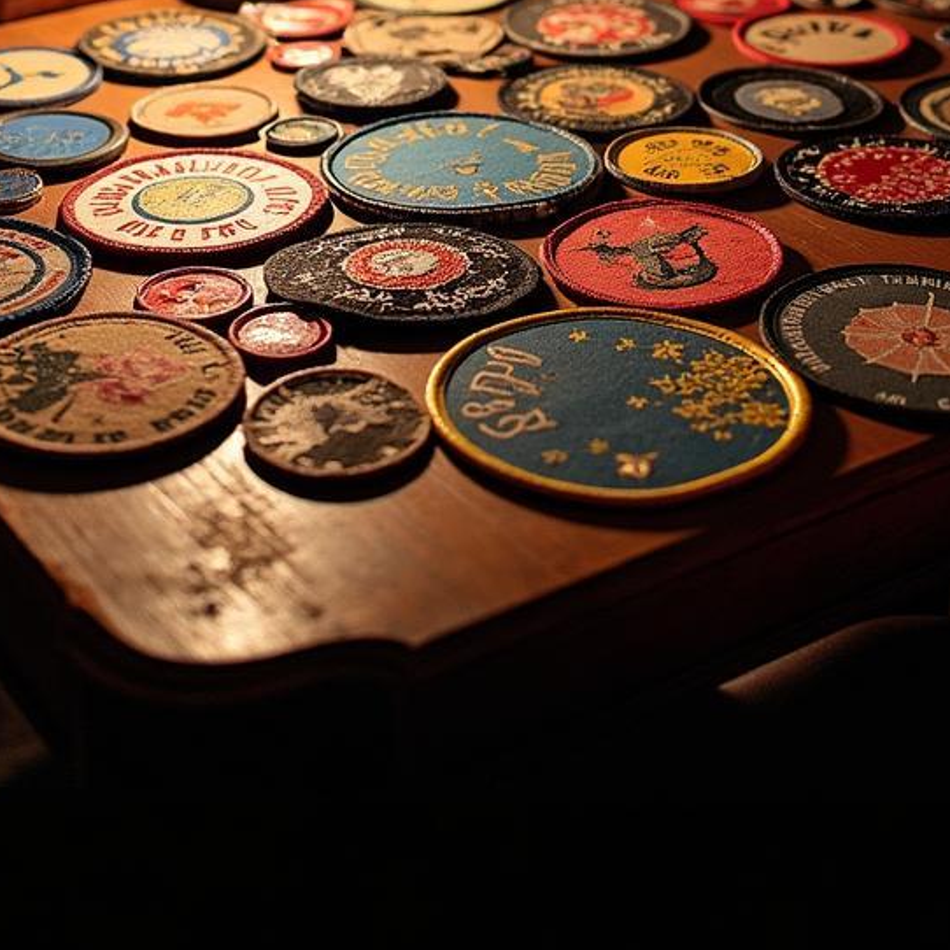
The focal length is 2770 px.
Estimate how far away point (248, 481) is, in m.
0.80
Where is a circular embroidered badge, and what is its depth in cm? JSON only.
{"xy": [617, 404], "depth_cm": 83.0}
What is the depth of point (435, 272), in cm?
88.8
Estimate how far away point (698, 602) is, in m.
0.79
